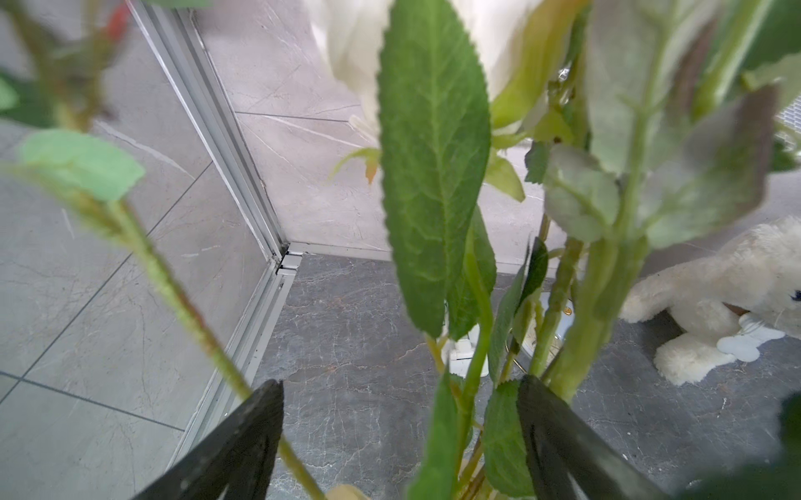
[INFO] the plush toy forward offset from the fingertips along the approach axis: 204 mm
[INFO] the plush toy left-right relation to gripper: Right
